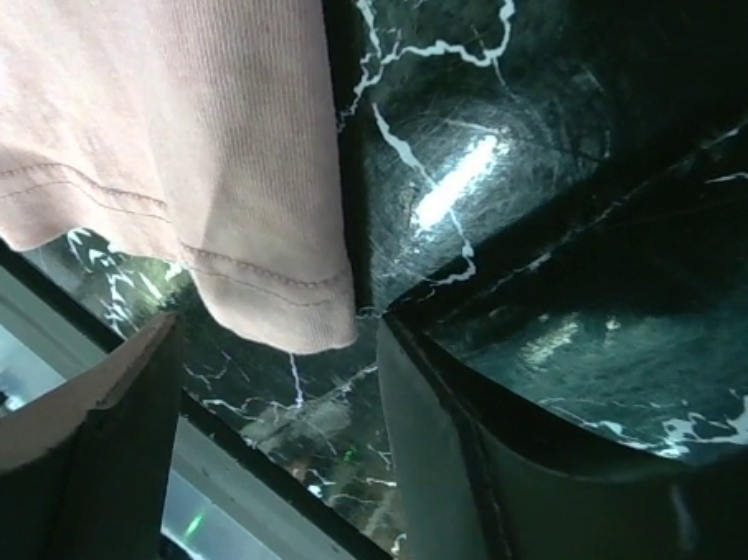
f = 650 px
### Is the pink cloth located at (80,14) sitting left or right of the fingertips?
left

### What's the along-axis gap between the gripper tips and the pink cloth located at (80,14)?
roughly 2.5 cm

